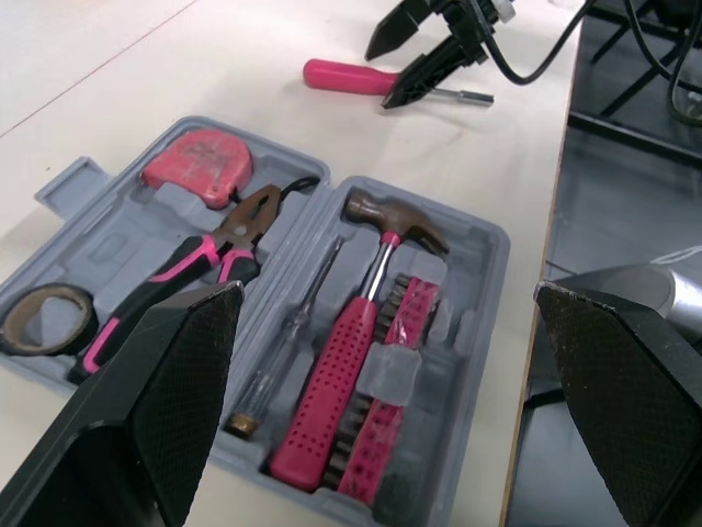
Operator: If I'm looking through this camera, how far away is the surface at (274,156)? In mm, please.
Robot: about 307 millimeters
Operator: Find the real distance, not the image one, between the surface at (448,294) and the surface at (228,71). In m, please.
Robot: about 0.281 meters
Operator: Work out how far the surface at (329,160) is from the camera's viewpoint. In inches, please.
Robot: about 13.1 inches
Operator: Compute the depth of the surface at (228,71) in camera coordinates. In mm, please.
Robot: about 384 millimeters
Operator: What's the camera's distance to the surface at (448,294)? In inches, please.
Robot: about 10.4 inches
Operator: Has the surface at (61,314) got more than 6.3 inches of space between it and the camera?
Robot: yes
